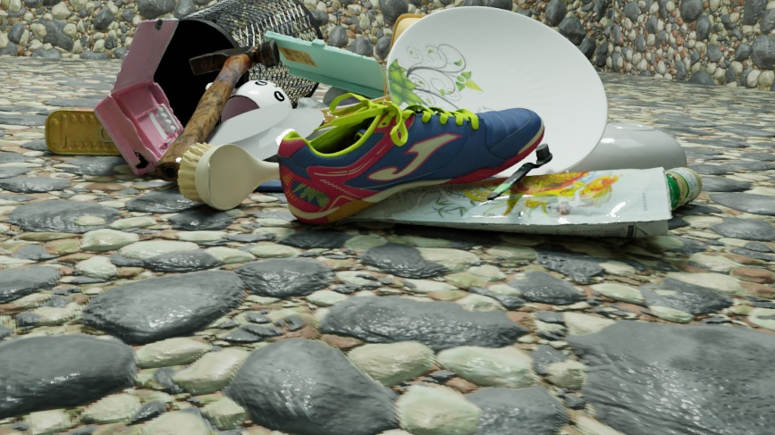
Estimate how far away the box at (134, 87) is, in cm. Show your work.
Edge pixels: (142, 21), (148, 173)
Physical size parallel to the image plane: about 17.6 cm
Apparent size = sqrt((148 - 142)^2 + (173 - 21)^2) = 152 px
Focal length: about 820 px
Depth = focal length * physical size / apparent size = 820 * 17.6 / 152 = 94.9 cm
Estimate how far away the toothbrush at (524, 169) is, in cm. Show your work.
Edge pixels: (488, 200), (546, 144)
Physical size parallel to the image plane: about 7.0 cm
Apparent size = sqrt((546 - 488)^2 + (200 - 144)^2) = 81 px
Depth = focal length * physical size / apparent size = 820 * 7.0 / 81 = 70.9 cm
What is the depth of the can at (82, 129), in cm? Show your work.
Edge pixels: (46, 144), (114, 144)
Physical size parallel to the image plane: about 8.3 cm
Apparent size = 114 - 46 = 68 px
Depth = focal length * physical size / apparent size = 820 * 8.3 / 68 = 100.1 cm
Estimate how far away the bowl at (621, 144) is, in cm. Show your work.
Edge pixels: (571, 167), (687, 164)
Physical size parallel to the image plane: about 13.9 cm
Apparent size = sqrt((687 - 571)^2 + (167 - 164)^2) = 116 px
Depth = focal length * physical size / apparent size = 820 * 13.9 / 116 = 98.3 cm
